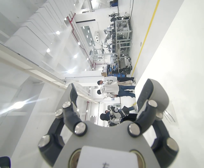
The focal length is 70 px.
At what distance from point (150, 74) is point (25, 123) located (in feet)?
26.680

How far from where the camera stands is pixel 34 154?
4810mm

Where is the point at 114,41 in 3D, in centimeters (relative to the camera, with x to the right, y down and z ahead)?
(38.5, -222.1, 421.0)

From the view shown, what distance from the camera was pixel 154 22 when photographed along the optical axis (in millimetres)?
1668

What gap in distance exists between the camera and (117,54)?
4.847m

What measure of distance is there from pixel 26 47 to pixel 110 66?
593.5 cm

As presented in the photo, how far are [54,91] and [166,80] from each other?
8.620 m

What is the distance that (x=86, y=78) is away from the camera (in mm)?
6760

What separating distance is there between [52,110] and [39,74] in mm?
3499

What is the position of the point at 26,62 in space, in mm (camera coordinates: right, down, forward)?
(-5000, -992, 4327)

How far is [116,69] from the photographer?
5404mm

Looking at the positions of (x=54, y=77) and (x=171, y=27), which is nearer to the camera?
(x=171, y=27)

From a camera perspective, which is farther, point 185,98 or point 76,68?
point 76,68

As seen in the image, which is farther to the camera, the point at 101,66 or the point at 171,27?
the point at 101,66

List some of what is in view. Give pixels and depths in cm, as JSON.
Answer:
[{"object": "metal frame rig", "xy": [123, 31], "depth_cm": 360.0}]

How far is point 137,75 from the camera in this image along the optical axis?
3.116 meters

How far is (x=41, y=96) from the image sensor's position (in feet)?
19.302

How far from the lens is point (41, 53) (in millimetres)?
5402
